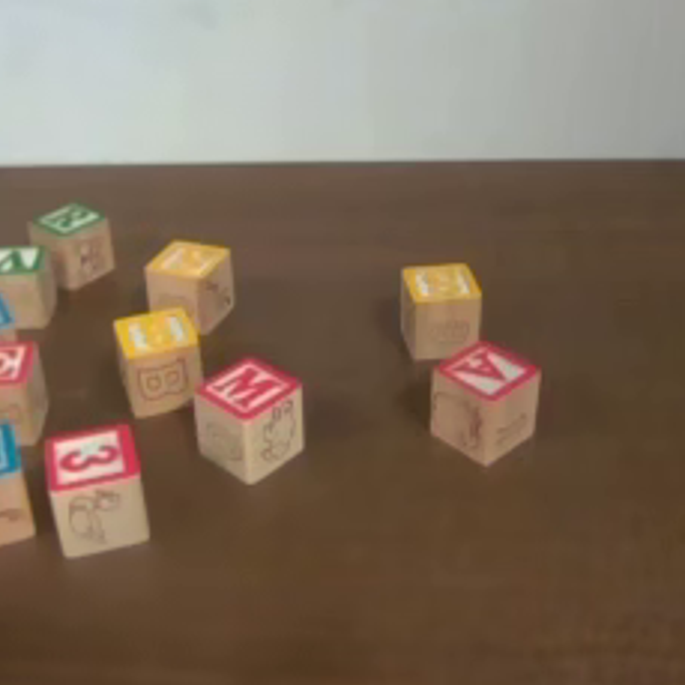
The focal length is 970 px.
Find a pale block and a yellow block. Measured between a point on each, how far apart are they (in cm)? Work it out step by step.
Pale block: at (483, 381), depth ≈ 36.5 cm
Yellow block: at (157, 330), depth ≈ 40.2 cm
Difference in the image plane ≈ 12.9 cm
Depth difference = 40.2 - 36.5 = 3.7 cm
Straight-line distance = √(difference in the image plane² + depth difference²) = √(12.9² + 3.7²) = 13.4 cm
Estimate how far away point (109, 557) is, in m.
0.33
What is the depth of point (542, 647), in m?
0.30
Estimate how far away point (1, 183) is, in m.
0.61
